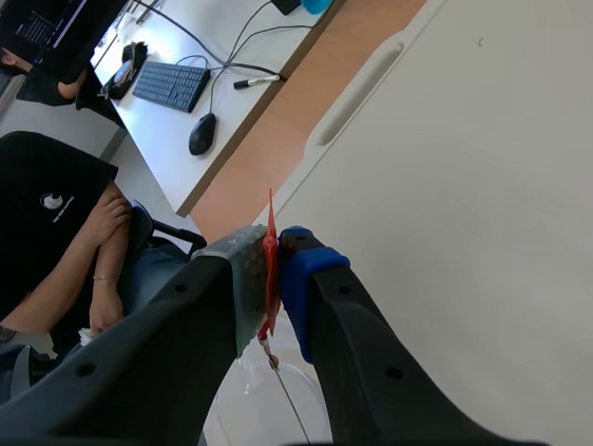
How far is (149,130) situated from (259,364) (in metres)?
0.96

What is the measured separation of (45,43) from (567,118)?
121.8cm

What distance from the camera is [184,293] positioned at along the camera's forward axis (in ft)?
0.29

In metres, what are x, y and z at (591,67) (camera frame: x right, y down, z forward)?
(0.166, -0.088, 0.225)

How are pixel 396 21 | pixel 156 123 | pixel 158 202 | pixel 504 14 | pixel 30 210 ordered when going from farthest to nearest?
pixel 158 202 → pixel 156 123 → pixel 30 210 → pixel 396 21 → pixel 504 14

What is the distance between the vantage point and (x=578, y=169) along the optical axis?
0.21 m

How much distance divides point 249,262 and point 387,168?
20.1 centimetres

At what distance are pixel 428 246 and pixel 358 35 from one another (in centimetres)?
58.6

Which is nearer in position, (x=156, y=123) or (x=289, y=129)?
(x=289, y=129)

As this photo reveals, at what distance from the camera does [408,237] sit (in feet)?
0.86

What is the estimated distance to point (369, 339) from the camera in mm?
72

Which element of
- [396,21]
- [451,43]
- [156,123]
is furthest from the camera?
[156,123]

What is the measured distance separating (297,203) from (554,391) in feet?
0.70

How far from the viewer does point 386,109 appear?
12.28 inches

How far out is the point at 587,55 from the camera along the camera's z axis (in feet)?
0.75

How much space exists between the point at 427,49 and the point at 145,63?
1.20 m

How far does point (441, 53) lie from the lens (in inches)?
11.72

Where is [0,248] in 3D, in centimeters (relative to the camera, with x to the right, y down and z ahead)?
(-69.1, 6.1, 98.3)

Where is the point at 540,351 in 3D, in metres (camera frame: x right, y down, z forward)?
(0.118, 0.062, 0.191)

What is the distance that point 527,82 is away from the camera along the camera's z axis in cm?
24.7

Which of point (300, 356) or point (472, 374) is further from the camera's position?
point (300, 356)

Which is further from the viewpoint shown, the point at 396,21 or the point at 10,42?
the point at 10,42

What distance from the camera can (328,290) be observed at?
0.09 meters
